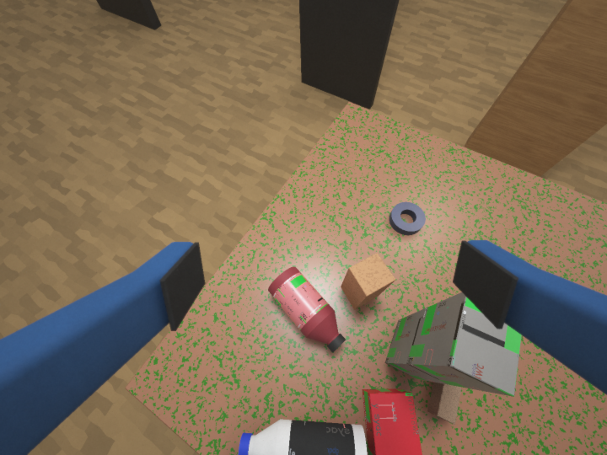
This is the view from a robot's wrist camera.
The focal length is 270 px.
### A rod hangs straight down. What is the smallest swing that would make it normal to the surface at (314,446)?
23 deg.

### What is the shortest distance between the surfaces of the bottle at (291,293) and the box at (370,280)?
3.7 cm.

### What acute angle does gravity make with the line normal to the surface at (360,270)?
0 deg.

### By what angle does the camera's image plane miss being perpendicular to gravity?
26 deg.

